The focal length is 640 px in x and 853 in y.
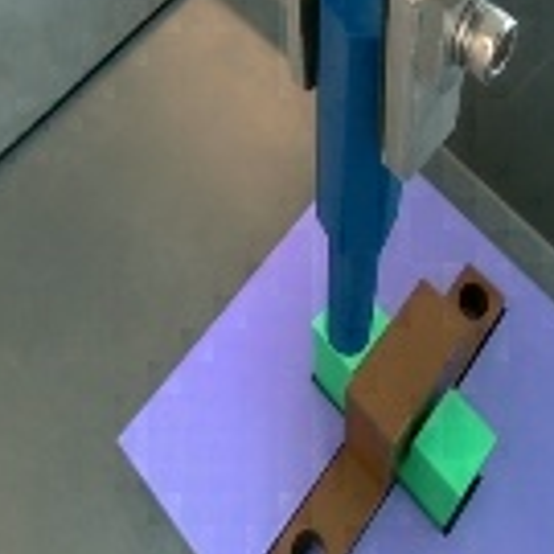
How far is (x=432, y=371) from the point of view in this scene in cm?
30.0

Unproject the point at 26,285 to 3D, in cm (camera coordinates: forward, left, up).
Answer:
(48.7, 18.2, -0.4)

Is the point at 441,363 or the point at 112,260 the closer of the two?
the point at 441,363

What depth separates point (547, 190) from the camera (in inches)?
17.63

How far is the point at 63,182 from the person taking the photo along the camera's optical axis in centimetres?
51.6

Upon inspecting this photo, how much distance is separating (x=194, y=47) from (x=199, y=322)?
19.6 cm

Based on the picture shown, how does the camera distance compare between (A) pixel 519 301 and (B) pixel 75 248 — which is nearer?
(A) pixel 519 301

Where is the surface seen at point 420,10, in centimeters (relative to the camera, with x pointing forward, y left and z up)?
(10.8, -2.5, 3.5)

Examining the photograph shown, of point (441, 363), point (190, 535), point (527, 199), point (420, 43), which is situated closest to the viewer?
point (420, 43)

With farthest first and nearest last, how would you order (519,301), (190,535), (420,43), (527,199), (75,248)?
(75,248), (527,199), (519,301), (190,535), (420,43)

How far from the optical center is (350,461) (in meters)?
0.357

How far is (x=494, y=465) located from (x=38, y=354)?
311mm

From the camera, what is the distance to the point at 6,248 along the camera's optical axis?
19.63 inches

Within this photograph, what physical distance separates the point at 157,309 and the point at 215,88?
15.5 cm

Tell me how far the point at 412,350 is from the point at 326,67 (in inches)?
7.27

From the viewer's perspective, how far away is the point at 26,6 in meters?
0.522

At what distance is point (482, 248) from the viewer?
40.8 centimetres

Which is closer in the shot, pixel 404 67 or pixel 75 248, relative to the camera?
pixel 404 67

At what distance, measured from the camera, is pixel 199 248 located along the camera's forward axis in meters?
0.486

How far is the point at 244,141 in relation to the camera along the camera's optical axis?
0.518 meters

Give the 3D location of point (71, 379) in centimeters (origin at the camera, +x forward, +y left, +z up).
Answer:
(45.8, 14.0, -5.3)

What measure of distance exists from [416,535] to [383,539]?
18mm

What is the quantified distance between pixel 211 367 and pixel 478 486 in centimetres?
16.4
